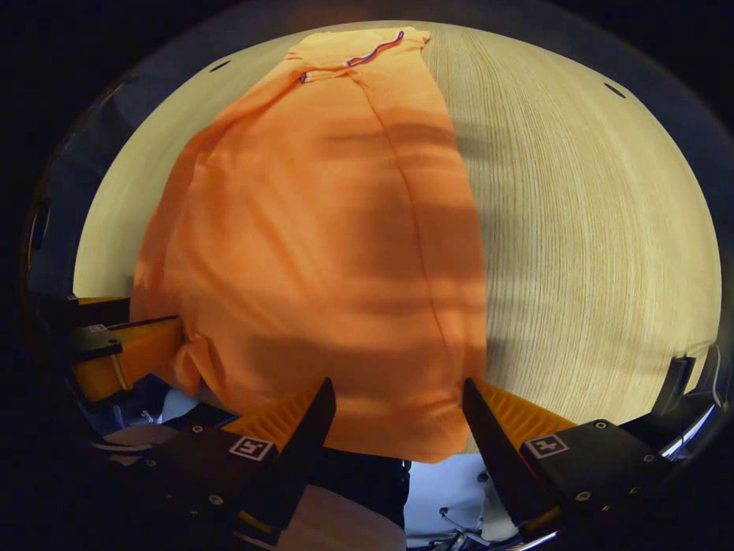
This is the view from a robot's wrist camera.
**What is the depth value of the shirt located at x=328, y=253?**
roughly 15.4 cm

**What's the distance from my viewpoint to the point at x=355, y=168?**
roughly 15.7 cm

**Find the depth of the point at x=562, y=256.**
roughly 13.3 cm

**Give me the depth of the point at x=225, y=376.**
roughly 16.1 cm

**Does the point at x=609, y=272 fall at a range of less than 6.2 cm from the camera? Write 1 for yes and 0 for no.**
0

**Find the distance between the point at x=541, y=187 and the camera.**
roughly 14.1 cm

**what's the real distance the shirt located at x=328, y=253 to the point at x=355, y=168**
roughly 6.8 cm

